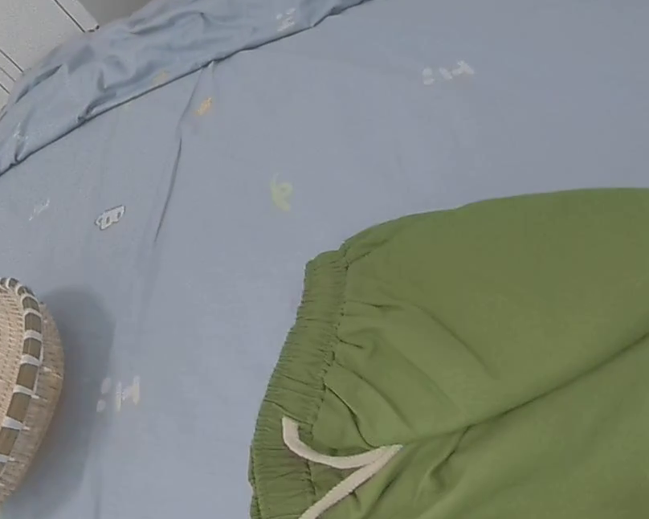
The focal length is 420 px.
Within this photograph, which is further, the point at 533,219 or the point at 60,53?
the point at 60,53

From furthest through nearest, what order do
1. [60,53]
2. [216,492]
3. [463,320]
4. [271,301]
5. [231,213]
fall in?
1. [60,53]
2. [231,213]
3. [271,301]
4. [216,492]
5. [463,320]

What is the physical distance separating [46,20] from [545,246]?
4.547 feet

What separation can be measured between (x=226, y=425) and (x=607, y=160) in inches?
13.54

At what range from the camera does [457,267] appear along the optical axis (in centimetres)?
23.6

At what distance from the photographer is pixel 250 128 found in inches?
18.16

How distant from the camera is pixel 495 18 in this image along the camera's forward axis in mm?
436

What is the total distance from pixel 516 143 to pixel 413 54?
176mm

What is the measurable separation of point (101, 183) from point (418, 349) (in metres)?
0.506

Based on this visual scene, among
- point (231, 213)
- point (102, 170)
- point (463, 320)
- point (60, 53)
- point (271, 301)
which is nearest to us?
point (463, 320)

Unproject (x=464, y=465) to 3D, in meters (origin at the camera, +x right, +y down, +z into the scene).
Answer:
(0.070, 0.094, 0.180)

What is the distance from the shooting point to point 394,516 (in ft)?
0.599

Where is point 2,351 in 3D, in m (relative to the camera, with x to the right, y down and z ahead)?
(-0.389, 0.097, 0.401)

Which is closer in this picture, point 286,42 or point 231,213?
point 231,213

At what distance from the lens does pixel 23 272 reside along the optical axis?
0.498 m

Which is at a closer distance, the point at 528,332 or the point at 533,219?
the point at 528,332

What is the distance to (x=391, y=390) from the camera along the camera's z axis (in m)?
0.200

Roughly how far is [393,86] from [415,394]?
327mm

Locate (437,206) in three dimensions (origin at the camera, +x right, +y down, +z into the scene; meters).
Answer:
(0.085, -0.041, 0.318)

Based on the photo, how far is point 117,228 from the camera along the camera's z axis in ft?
1.485

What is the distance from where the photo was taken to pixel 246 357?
0.974ft

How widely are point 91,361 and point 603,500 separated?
40.6 centimetres

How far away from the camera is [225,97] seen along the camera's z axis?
0.525m
